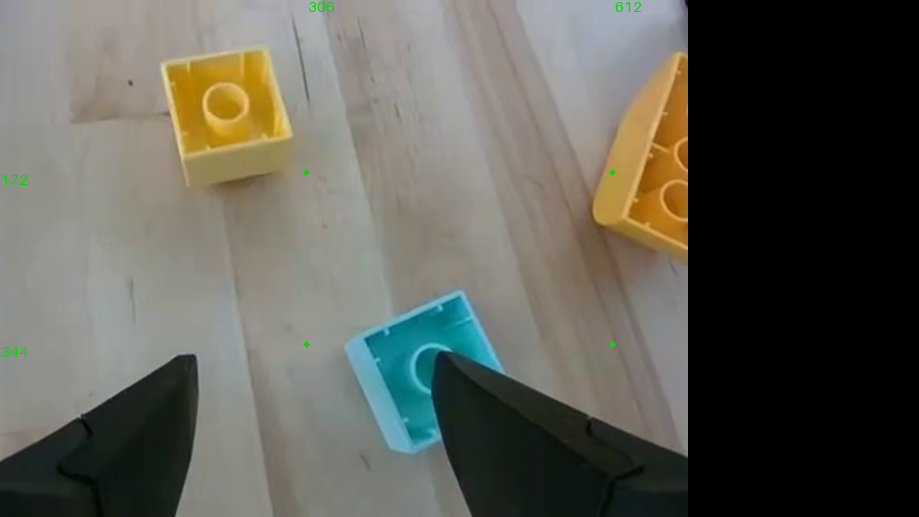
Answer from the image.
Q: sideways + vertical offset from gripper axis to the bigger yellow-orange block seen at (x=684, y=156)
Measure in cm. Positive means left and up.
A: (-11.4, 4.1)
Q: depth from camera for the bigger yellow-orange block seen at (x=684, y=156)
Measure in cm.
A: 15.1
